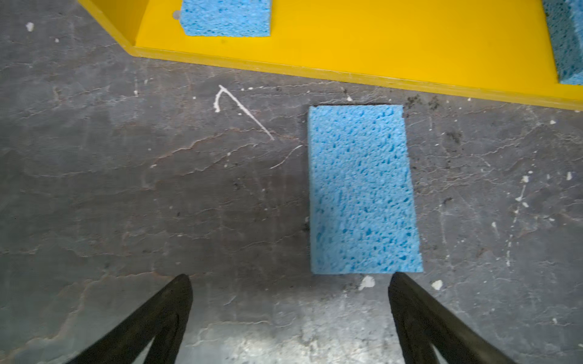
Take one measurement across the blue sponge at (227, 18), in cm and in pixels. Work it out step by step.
Physical size ≈ 7.6 cm
Edge pixels: (179, 18), (270, 18)
Size in the image = 270 − 179 = 91 px
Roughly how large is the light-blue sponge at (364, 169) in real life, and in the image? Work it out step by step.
Physical size ≈ 11.8 cm
Edge pixels: (363, 105), (366, 273)
Size in the image = √((366 − 363)² + (273 − 105)²) = 168 px
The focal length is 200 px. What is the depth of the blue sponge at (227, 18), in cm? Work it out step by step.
Distance = focal length × physical size / size in the image = 200 × 7.6 / 91 = 16.7 cm
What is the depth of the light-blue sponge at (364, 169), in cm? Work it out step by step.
Distance = focal length × physical size / size in the image = 200 × 11.8 / 168 = 14.0 cm
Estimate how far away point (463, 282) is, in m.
0.150
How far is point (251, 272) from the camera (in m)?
0.153
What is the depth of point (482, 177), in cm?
16.5
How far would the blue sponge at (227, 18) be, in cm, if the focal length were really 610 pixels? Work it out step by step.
Distance = focal length × physical size / size in the image = 610 × 7.6 / 91 = 50.9 cm
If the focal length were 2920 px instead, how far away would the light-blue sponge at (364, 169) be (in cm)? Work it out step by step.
Distance = focal length × physical size / size in the image = 2920 × 11.8 / 168 = 205.1 cm
